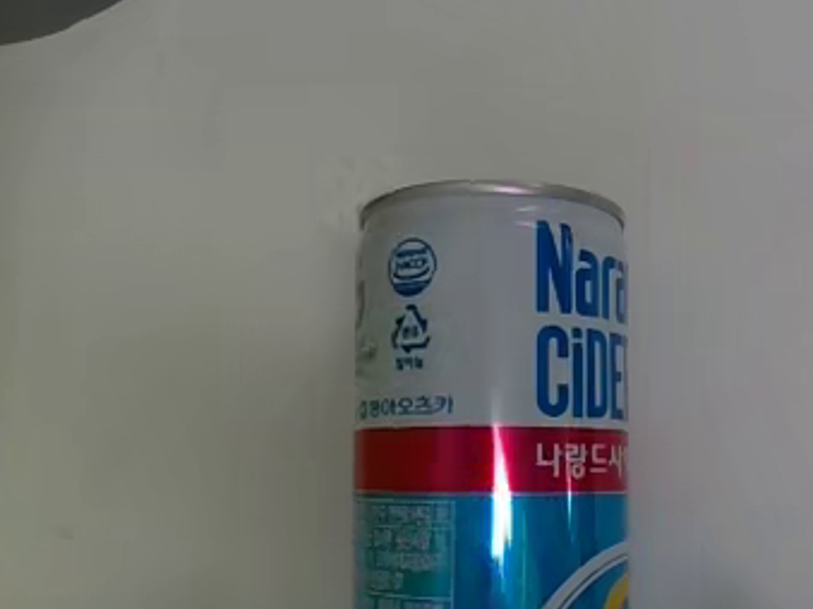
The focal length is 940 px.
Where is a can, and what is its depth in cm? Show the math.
Location: (492, 579)
Opposite edges: (356, 574), (627, 574)
Size in the image = 627 - 356 = 271 px
Actual size: about 4.8 cm
Distance from the camera = focal length * actual size / size in the image = 940 * 4.8 / 271 = 16.6 cm
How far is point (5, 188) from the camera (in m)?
0.240
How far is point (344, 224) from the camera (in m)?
0.219
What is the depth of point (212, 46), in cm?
23.0
